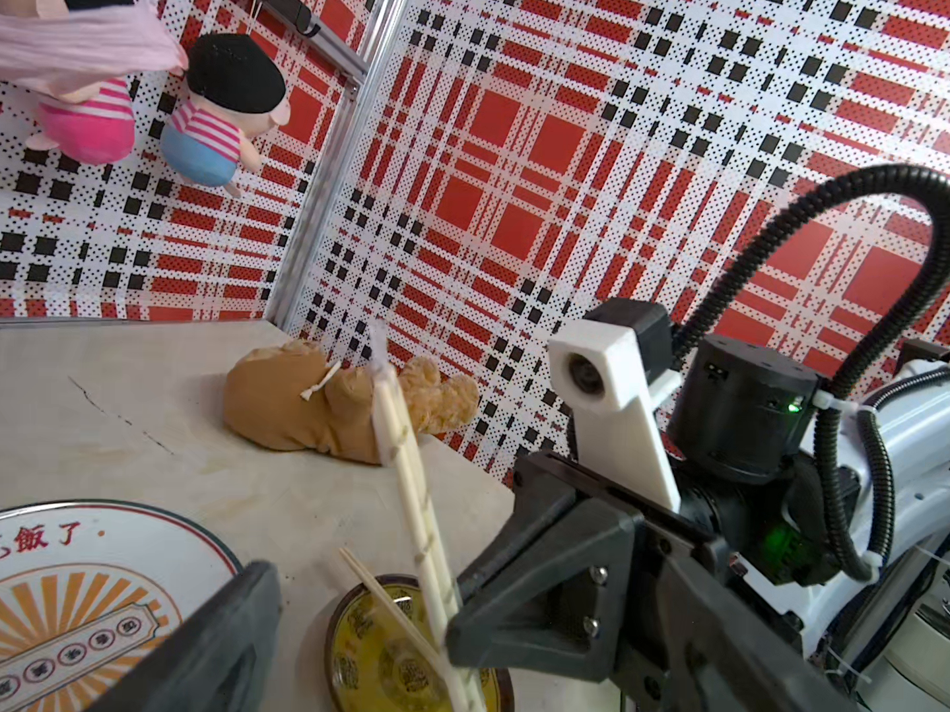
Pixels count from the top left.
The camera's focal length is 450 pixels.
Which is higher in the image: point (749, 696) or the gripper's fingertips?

the gripper's fingertips

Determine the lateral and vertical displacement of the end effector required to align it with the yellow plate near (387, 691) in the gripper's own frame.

left: 6 cm / down: 27 cm

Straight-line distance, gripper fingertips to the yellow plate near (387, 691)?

30 cm

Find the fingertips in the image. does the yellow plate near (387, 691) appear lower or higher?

lower

